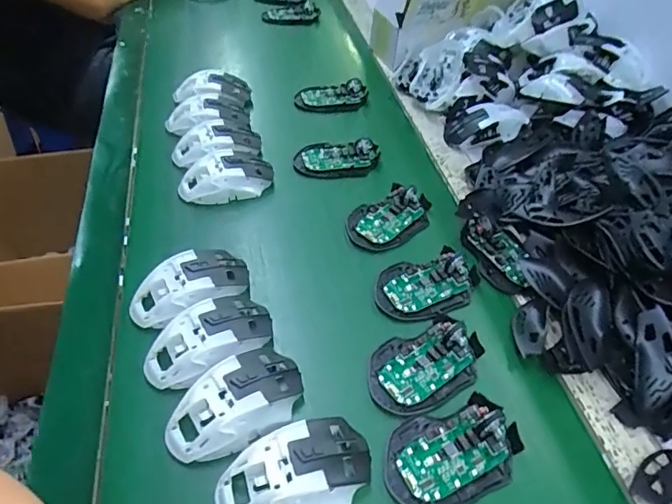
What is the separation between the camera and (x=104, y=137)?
0.657 m

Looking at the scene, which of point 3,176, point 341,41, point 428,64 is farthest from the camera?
point 3,176

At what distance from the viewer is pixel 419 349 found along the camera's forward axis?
17.87 inches

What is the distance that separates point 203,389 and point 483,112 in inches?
20.92

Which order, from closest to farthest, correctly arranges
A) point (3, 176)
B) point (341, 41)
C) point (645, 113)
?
point (645, 113) → point (341, 41) → point (3, 176)

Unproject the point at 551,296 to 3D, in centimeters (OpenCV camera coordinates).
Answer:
(21.4, 4.5, 48.3)

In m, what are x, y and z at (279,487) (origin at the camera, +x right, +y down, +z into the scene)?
(-0.040, 0.167, 0.343)

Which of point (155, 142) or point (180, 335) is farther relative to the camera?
point (155, 142)

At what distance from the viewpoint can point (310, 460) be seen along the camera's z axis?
354mm

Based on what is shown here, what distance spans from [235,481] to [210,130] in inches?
17.27

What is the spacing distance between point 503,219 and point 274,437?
0.369 metres

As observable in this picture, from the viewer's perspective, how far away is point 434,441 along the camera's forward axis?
15.64 inches

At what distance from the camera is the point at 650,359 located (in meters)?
0.429

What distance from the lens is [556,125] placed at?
0.663m

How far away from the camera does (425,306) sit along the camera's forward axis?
49.6 centimetres

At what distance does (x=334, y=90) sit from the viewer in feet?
2.531

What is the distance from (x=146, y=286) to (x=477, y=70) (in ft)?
1.815

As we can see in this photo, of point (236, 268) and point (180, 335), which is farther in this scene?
point (236, 268)

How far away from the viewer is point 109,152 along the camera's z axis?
0.657m

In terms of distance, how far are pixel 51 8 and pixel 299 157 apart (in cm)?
78.9

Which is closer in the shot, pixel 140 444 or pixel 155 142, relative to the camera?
pixel 140 444

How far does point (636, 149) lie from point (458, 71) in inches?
12.30

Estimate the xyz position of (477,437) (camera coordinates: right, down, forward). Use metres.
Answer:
(0.116, 0.153, 0.399)
